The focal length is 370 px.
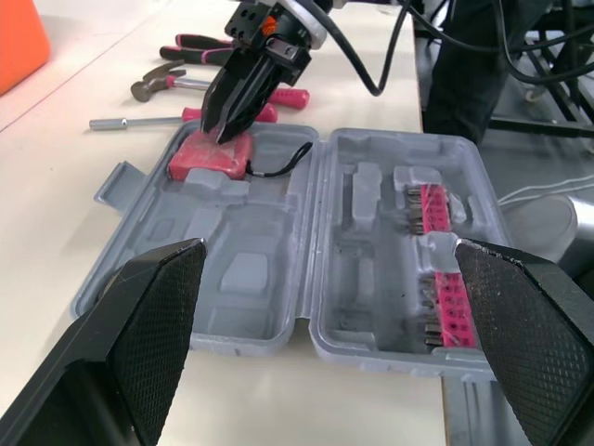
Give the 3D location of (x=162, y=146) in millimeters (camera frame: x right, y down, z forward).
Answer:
(-119, -67, 323)

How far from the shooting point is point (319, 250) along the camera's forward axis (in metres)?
0.222

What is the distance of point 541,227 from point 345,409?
0.973ft

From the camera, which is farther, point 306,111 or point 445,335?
point 306,111

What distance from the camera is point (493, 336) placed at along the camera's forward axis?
83mm

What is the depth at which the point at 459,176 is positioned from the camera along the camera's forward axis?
287 millimetres

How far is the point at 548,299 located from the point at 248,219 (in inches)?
8.13

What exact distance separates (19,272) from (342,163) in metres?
0.235

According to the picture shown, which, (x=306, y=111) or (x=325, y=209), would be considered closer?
(x=325, y=209)

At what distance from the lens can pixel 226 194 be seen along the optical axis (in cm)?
26.9

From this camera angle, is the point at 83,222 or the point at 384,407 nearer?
the point at 384,407

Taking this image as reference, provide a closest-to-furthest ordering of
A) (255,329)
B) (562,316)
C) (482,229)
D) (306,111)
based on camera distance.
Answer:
1. (562,316)
2. (255,329)
3. (482,229)
4. (306,111)

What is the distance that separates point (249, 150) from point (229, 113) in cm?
3.3

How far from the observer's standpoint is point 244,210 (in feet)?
0.858

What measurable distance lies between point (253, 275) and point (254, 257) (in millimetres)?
13

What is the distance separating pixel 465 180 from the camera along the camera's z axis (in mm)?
283

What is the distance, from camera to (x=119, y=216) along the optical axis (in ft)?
0.862

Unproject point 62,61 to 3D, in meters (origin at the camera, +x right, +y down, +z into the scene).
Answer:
(-0.292, -0.198, 0.449)

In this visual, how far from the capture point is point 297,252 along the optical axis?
0.751 feet

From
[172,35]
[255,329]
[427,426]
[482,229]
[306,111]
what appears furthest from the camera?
[172,35]

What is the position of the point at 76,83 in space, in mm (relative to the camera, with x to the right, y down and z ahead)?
(-251, -157, 411)

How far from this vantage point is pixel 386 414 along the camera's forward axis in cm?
17.5

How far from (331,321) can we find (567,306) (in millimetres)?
144
